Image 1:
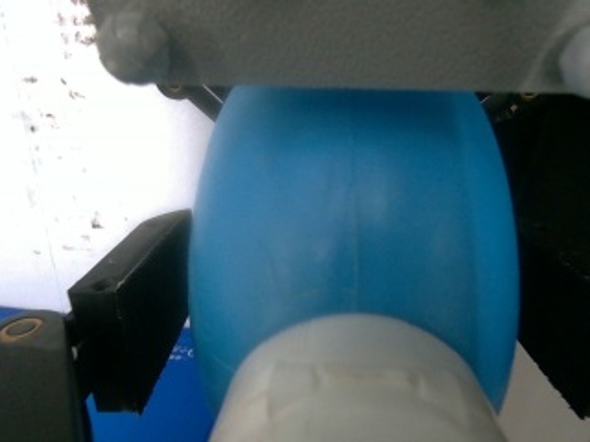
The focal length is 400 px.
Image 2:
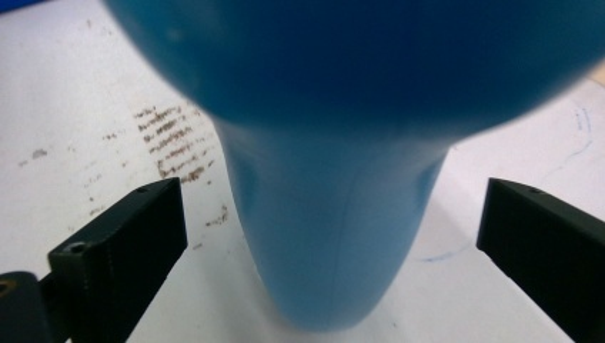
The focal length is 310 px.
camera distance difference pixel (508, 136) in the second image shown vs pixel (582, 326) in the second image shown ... 0.12 m
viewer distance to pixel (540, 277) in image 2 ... 0.07 m
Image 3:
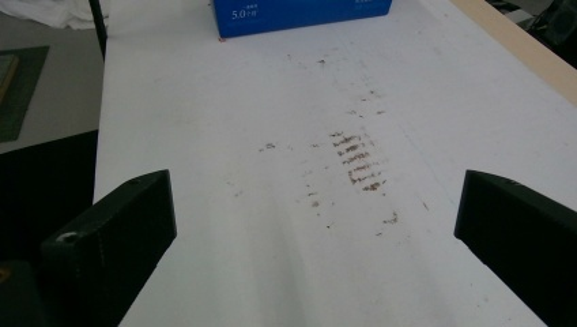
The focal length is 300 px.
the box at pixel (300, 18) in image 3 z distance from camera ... 0.39 m
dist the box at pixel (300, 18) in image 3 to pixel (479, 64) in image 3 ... 0.23 m
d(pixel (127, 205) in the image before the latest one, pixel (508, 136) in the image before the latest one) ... 0.21 m
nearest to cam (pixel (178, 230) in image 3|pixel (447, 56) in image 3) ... Pixel (178, 230) in image 3
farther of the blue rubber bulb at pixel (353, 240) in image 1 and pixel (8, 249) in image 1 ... Pixel (8, 249) in image 1
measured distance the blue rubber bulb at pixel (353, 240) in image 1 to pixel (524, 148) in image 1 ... 0.35 m
